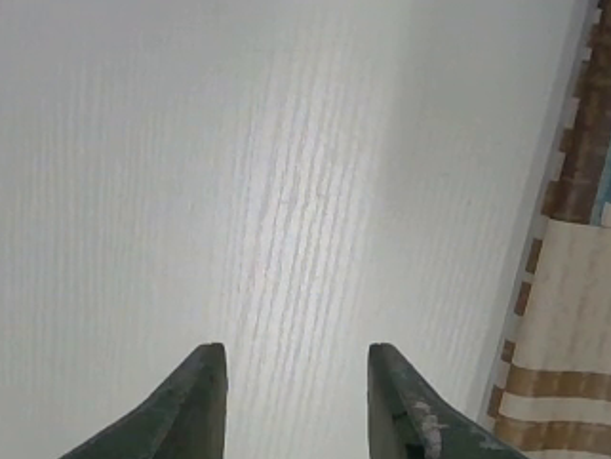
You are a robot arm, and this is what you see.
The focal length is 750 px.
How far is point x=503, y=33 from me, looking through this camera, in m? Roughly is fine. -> 0.29 m
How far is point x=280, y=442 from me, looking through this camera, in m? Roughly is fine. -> 0.34 m
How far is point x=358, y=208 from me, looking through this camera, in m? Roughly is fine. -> 0.31 m
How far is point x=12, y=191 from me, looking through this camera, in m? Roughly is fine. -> 0.34 m
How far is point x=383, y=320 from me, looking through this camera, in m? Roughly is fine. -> 0.32 m
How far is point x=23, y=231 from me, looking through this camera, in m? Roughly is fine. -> 0.34 m
